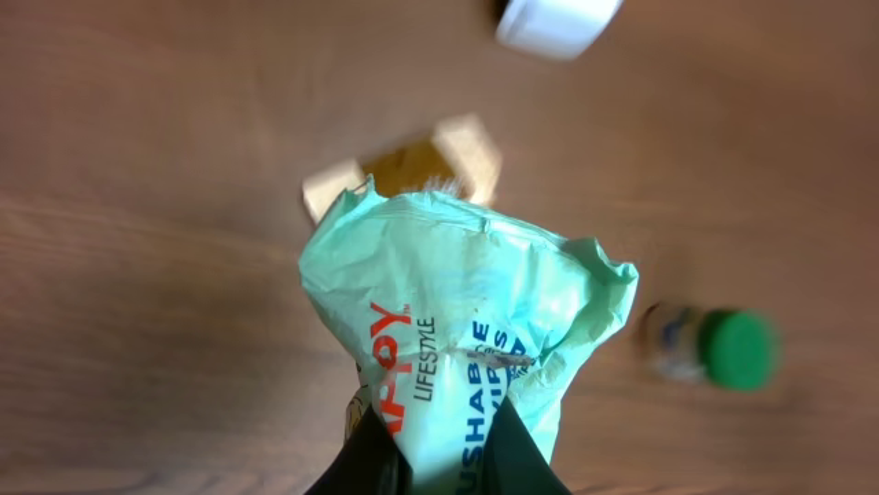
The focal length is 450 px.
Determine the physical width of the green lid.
59mm
